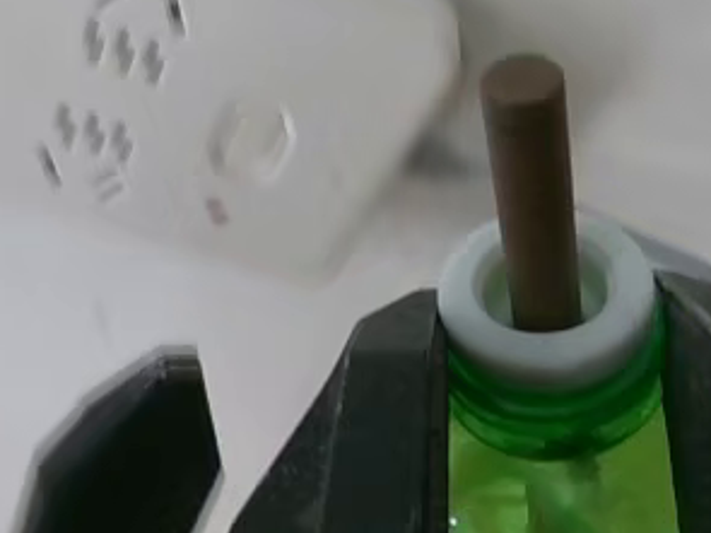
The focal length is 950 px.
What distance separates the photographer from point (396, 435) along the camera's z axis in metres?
0.07

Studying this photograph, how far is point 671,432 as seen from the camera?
91 mm

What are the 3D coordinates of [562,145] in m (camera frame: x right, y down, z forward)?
(0.017, -0.010, 0.077)

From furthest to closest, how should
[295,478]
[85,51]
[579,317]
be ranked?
[85,51], [579,317], [295,478]

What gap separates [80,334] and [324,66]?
0.561 feet

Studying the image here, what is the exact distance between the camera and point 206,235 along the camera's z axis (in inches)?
8.87

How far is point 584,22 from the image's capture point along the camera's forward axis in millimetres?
219

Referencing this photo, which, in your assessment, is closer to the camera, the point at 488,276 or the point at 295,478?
the point at 295,478

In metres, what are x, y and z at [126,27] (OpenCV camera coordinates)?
(-0.044, -0.046, 0.187)

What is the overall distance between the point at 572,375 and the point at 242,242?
0.484 ft

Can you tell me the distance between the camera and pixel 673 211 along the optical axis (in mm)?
269

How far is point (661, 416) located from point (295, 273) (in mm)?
147

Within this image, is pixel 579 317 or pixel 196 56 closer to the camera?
pixel 579 317

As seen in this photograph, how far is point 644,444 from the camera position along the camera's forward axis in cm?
9.4

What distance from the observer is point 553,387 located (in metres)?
0.09

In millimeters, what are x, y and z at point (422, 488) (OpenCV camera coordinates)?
(5, 16, 68)

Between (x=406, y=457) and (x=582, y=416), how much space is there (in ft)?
0.09

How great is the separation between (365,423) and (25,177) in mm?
161

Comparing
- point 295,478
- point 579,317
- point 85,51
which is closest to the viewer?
point 295,478

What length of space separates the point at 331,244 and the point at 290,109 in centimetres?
4.0

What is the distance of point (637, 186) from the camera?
0.26 metres

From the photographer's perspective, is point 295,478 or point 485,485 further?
point 485,485

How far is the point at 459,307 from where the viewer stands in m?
0.09
